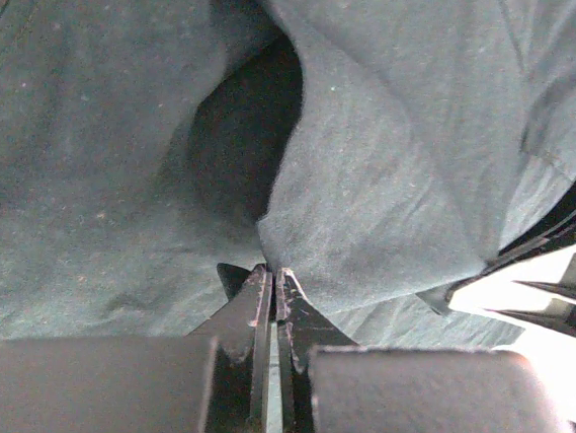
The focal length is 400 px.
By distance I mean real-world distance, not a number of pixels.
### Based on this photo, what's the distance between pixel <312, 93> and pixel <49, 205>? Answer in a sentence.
As the crow flies, pixel <312, 93> to pixel <49, 205> is 107 mm.

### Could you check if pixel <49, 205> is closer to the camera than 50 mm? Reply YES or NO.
NO.

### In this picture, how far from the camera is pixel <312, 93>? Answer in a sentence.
From the lens, pixel <312, 93> is about 162 mm away.

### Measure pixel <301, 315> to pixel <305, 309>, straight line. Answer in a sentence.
The segment joining pixel <301, 315> and pixel <305, 309> has a length of 5 mm.

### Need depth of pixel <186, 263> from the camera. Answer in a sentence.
Pixel <186, 263> lies at roughly 181 mm from the camera.

